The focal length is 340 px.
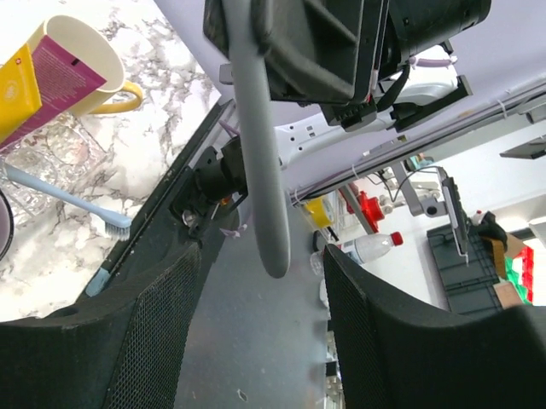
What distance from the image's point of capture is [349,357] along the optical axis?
0.093 meters

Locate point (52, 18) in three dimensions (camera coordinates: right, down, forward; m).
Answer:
(-0.203, -0.173, 0.301)

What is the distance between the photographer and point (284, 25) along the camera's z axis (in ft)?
0.292

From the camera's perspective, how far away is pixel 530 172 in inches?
102.11

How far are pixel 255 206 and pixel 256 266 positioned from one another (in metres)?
0.527

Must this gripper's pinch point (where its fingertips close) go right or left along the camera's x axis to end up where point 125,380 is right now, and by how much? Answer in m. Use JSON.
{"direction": "left", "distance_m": 0.027}

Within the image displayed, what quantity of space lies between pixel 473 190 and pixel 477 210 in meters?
0.258

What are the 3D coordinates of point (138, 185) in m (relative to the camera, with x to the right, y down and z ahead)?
(-0.189, -0.032, 0.459)

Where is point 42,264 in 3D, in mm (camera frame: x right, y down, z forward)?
(-225, 54, 318)

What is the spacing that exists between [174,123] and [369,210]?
1121 mm

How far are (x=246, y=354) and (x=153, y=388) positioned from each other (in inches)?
18.38

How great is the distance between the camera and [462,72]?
657 millimetres

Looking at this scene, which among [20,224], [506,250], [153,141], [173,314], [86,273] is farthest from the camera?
[506,250]

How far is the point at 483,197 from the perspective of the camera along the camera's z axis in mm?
2679

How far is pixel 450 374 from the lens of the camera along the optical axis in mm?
46

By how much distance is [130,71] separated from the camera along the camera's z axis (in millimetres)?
531

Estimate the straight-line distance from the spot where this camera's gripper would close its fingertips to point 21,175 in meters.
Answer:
0.233

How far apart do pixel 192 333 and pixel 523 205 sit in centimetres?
290.3

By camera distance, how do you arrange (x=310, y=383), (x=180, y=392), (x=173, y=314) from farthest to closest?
(x=310, y=383) > (x=180, y=392) > (x=173, y=314)

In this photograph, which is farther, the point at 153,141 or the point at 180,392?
the point at 153,141

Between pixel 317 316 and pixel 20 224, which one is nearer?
pixel 20 224

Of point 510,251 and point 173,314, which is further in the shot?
point 510,251

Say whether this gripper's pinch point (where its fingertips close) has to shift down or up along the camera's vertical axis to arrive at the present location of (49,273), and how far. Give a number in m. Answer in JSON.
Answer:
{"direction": "down", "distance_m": 0.044}

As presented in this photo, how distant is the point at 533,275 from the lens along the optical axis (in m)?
2.269

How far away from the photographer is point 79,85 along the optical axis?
0.253 meters

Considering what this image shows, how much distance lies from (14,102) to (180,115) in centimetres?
40.3

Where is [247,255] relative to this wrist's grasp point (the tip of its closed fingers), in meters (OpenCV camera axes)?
(-0.045, 0.068, 0.475)
